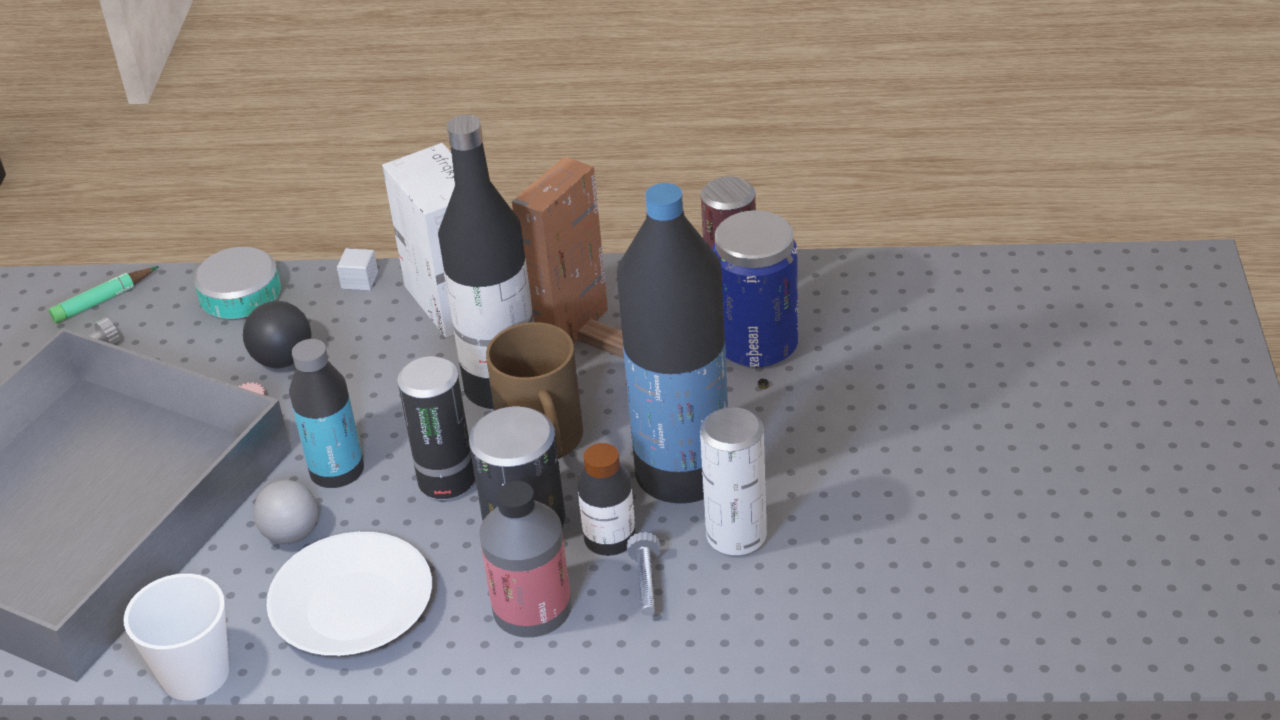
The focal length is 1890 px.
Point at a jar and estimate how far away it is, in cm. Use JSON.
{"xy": [758, 287], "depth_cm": 176.3}
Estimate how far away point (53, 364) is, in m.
1.844
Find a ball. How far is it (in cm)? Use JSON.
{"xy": [275, 333], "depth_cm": 183.5}
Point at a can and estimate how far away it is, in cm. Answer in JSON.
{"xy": [436, 427], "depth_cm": 166.1}
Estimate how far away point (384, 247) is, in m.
3.164
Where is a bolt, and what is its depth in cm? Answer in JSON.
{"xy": [645, 555], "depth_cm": 162.9}
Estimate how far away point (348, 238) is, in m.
3.189
